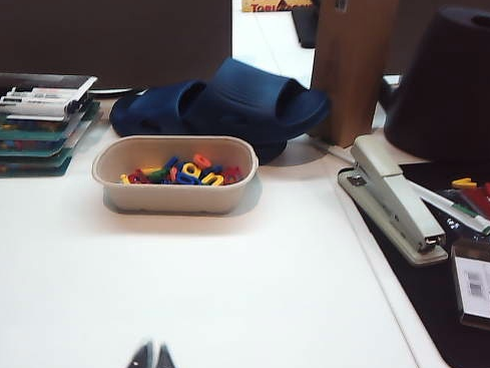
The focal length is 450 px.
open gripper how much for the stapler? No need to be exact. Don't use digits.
five centimetres

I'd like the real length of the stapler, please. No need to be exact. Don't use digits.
fifteen centimetres

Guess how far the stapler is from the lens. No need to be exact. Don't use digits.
fifty centimetres

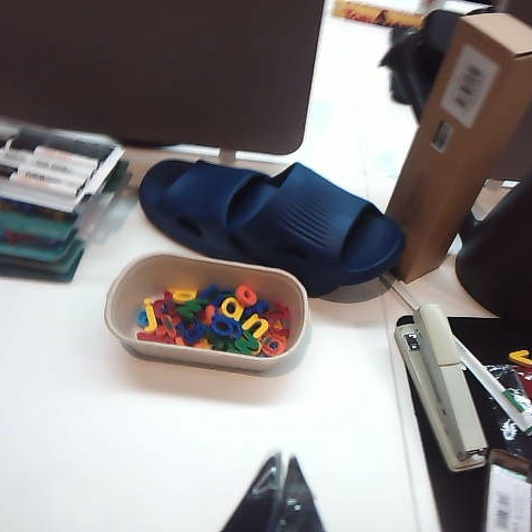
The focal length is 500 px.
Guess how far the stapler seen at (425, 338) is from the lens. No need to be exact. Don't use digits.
fifty-one centimetres

